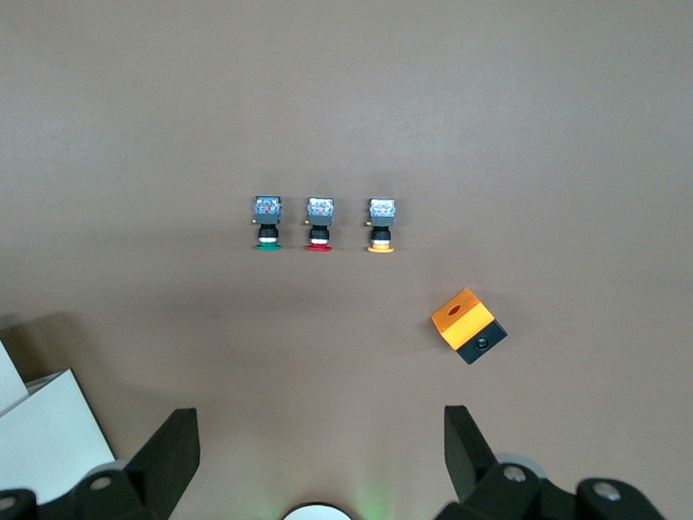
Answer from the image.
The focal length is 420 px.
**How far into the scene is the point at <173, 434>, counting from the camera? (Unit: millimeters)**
Roughly 136 millimeters.

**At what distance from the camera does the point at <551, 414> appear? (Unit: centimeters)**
Roughly 69.9 centimeters.

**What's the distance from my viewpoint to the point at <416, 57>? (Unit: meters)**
The depth is 0.575 meters.

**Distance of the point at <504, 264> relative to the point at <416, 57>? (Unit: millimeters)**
Estimated: 327 millimeters.

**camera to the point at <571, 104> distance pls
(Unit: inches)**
Looks like 23.2 inches.

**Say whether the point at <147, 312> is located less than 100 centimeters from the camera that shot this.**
Yes

